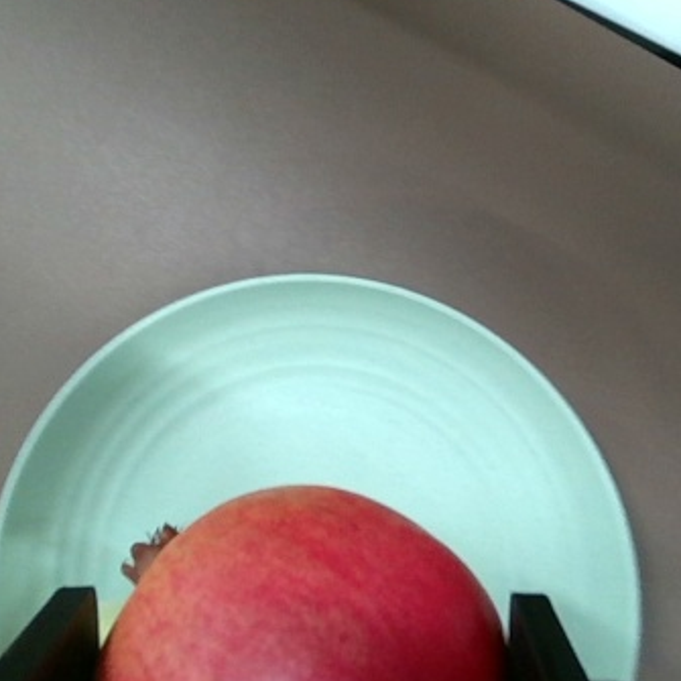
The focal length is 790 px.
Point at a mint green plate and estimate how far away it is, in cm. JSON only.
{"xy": [362, 387], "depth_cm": 29.5}
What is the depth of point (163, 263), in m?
0.311
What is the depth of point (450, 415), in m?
0.292
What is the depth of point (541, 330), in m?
0.300
